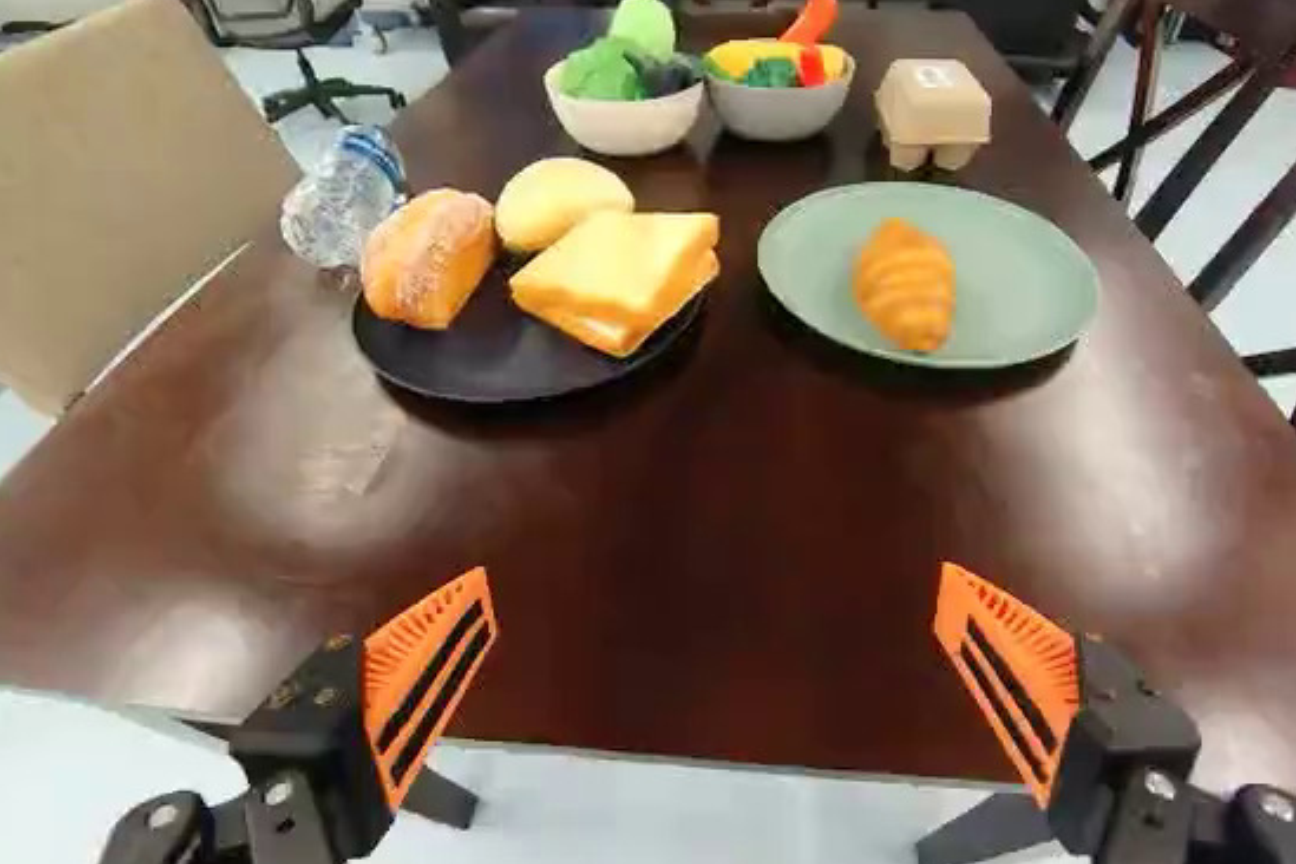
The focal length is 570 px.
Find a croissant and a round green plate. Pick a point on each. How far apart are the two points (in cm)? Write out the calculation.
Croissant: pixel (902, 286), depth ≈ 38.2 cm
Round green plate: pixel (1035, 300), depth ≈ 41.7 cm
Gap across the image ≈ 11.1 cm
Depth gap = 41.7 - 38.2 = 3.5 cm
Total distance = √(gap across the image² + depth gap²) = √(11.1² + 3.5²) = 11.6 cm
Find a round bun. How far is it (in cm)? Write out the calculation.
Position in the image: (560, 199)
Edge pixels: (496, 225), (612, 173)
Size in the image = √((612 - 496)² + (225 - 173)²) = 127 px
True size ≈ 10.0 cm
Depth = focal length · true size / size in the image = 570 · 10.0 / 127 = 44.9 cm
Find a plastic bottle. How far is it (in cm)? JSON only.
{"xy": [348, 199], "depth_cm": 43.3}
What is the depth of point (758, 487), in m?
0.316
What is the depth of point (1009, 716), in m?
0.139
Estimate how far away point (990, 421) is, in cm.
34.6
